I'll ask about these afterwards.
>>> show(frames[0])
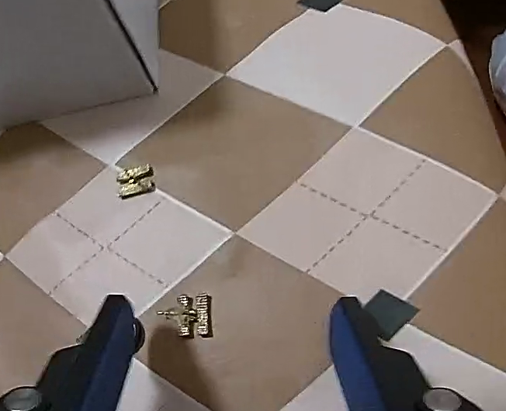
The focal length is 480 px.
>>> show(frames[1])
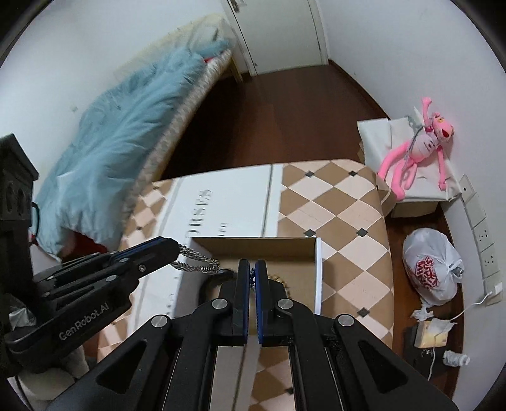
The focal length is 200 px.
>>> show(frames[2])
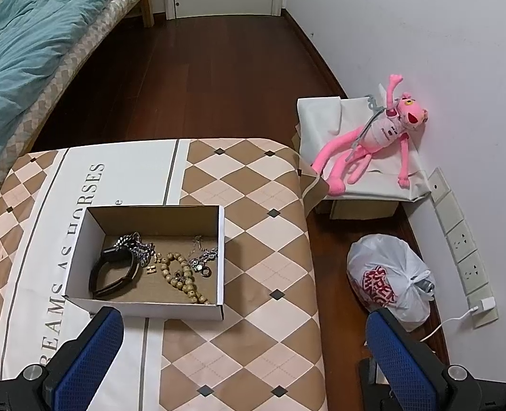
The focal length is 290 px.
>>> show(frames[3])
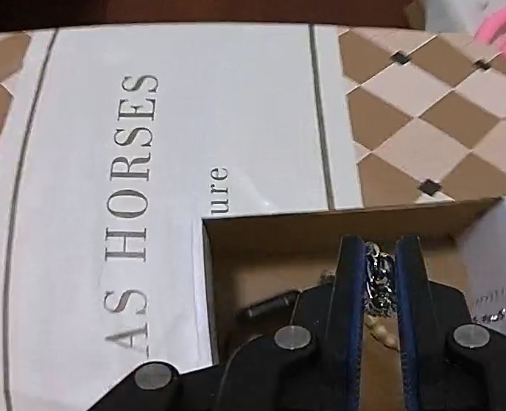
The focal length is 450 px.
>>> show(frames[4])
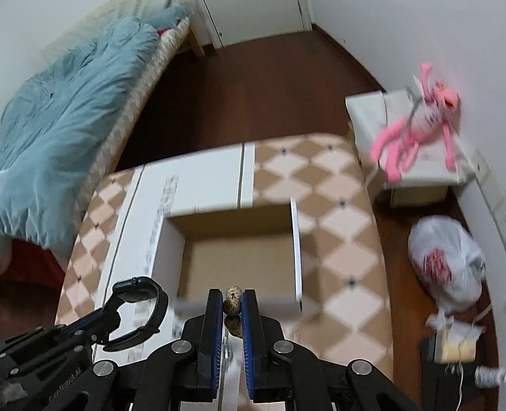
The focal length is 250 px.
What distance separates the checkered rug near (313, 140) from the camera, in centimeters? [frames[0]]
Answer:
About 15.2cm.
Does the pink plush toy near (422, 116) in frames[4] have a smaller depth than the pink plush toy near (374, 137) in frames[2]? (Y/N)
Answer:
Y.
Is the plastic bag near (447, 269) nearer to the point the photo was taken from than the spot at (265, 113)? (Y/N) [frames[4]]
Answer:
Y.
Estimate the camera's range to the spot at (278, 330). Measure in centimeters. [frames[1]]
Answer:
About 6.8cm.
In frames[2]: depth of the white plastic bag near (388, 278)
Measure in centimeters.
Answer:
About 63.8cm.
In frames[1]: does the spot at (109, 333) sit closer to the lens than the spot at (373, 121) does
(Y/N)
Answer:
Y.
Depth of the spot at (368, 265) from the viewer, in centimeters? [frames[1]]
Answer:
About 23.7cm.
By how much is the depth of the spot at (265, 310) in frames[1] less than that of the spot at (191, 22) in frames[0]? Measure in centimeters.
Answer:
10.5cm.
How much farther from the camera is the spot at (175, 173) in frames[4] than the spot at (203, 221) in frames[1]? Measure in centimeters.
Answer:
11.4cm.
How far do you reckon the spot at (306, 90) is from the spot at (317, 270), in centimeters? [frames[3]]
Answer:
About 14.0cm.
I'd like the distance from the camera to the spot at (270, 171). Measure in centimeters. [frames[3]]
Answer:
About 31.3cm.
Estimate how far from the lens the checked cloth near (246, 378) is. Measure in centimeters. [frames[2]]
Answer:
About 29.0cm.
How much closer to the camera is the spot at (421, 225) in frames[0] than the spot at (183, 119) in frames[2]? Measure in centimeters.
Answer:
108.8cm.
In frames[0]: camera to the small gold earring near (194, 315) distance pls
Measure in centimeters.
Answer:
About 13.7cm.
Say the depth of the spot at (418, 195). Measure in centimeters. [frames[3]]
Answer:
About 31.1cm.
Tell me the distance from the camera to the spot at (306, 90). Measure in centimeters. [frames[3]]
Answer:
About 33.9cm.
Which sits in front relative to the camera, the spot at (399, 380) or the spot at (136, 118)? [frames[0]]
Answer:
The spot at (399, 380).
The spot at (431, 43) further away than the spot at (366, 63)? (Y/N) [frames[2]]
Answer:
N.
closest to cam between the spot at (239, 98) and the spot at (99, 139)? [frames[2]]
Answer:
The spot at (99, 139).
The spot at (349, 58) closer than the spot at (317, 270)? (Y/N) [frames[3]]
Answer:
N.
